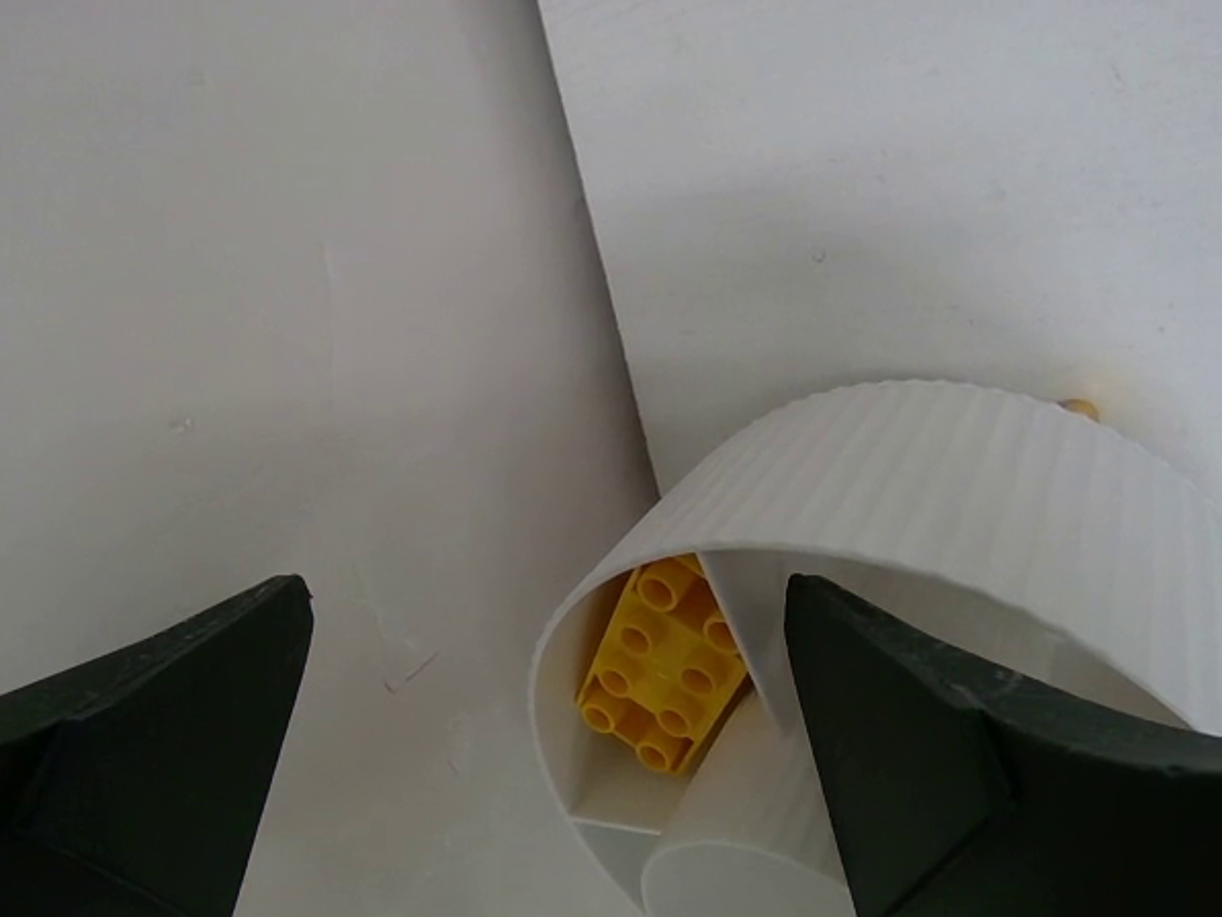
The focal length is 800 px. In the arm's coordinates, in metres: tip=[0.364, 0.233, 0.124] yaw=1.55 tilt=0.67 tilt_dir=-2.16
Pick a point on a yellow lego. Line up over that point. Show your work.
Yellow lego: at (664, 676)
Where the gripper would land: (750, 403)
Gap right in the image ~ 0.011 m (as if seen from straight overhead; perspective puts the point's pixel left of the landing spot)
Gap up in the image ~ -0.042 m
Image right, in the arm's axes = (cos(yaw), sin(yaw)) = (cos(1.55), sin(1.55)) = (0.021, 1.000)
Image up, in the arm's axes = (-sin(yaw), cos(yaw)) = (-1.000, 0.021)
Move = gap right * image right + gap up * image up = 0.011 * (0.021, 1.000) + (-0.042) * (-1.000, 0.021) = (0.042, 0.010) m
Target = tip + move = (0.364, 0.233) + (0.042, 0.010) = (0.406, 0.243) m
Distance to move = sqrt(0.042**2 + 0.010**2) = 0.043 m
Already lined up (within 0.02 m)? 0.043 >= 0.02, so no
